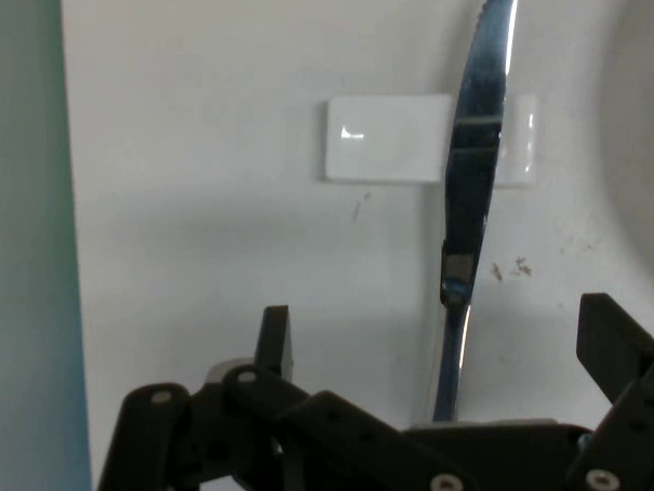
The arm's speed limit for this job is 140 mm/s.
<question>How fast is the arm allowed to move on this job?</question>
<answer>Up to 140 mm/s</answer>
<question>Estimate the distance between the camera and the point at column 475, row 401.</question>
<answer>25.8 centimeters.</answer>
<question>Is the knife located at column 475, row 191 less than 53 centimeters out from the lens? (yes/no)</question>
<answer>Yes.</answer>
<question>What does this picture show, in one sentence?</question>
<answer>A robot gripper is positioned over a metal knife resting on a small white block on a white surface.</answer>
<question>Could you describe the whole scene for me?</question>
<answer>A shiny metal table knife lies across a small glossy white rest on a white surface, with a few little brownish marks nearby. The black fingers of a gripper reach in from the bottom, and a pale blue-green strip runs down the left side.</answer>
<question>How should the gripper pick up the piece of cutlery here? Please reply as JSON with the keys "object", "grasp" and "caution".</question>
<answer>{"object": "metal table knife", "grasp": "close the fingers gently on both sides of the handle", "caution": "keep away from the serrated edge and avoid knocking the white rest"}</answer>
